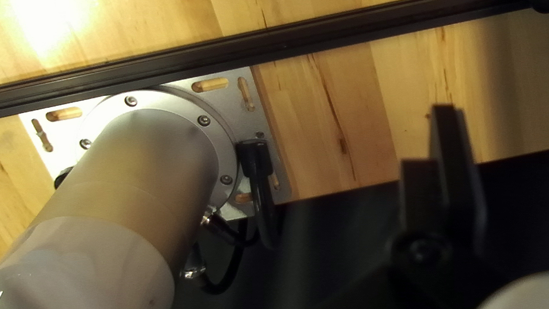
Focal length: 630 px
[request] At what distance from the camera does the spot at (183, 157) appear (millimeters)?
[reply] About 457 millimeters.
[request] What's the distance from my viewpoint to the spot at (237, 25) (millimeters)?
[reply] About 479 millimeters.
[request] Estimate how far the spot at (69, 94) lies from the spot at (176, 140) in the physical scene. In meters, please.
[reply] About 0.105 meters.
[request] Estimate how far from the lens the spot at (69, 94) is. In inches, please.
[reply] About 20.3 inches.
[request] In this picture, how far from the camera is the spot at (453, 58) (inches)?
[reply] About 18.5 inches.
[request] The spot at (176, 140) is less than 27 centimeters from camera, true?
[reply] Nope.
